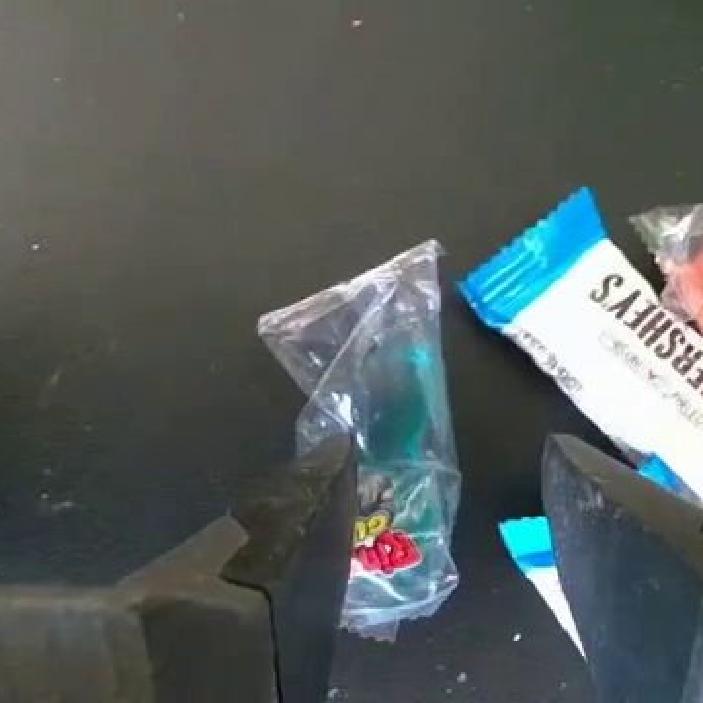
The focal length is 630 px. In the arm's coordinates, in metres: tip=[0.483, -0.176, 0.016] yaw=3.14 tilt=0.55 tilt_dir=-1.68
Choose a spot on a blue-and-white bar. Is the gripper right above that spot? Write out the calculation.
Blue-and-white bar: pixel (690, 381)
Where the gripper would land: (448, 467)
Offset right in the image ≈ 0.043 m
Offset up in the image ≈ 0.015 m
Image right, in the arm's axes = (cos(yaw), sin(yaw)) = (cos(3.14), sin(3.14)) = (-1.000, 0.002)
Image up, in the arm's axes = (-sin(yaw), cos(yaw)) = (-0.002, -1.000)
Move = offset right × image right + offset up × image up = 0.043 × (-1.000, 0.002) + 0.015 × (-0.002, -1.000) = (-0.043, -0.015) m
New position = tip + move = (0.483, -0.176) + (-0.043, -0.015) = (0.440, -0.191) m
Length of the move = √((-0.043)² + (-0.015)²) = 0.046 m
Lined up (within 0.02 m)? 0.046 ≥ 0.02, so no
